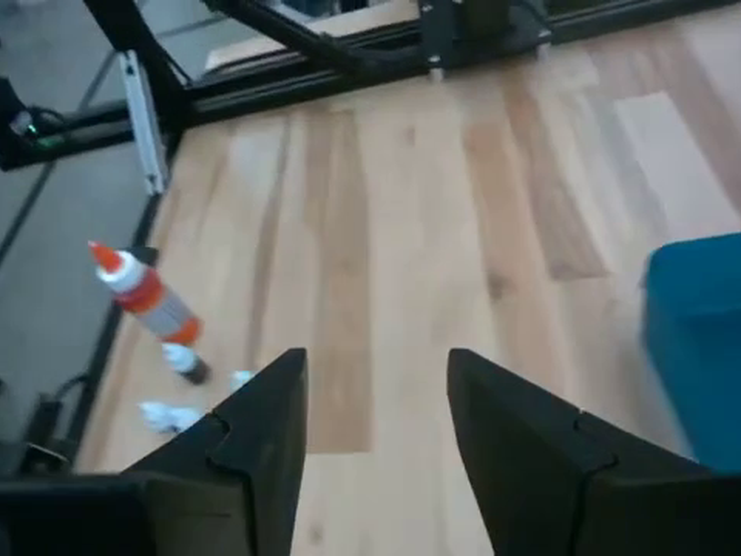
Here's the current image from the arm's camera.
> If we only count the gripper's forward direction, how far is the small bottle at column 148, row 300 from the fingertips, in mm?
246mm from the fingertips.
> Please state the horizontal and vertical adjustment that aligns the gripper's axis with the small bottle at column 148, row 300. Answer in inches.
The gripper should go 5.7in left and 3.5in down.
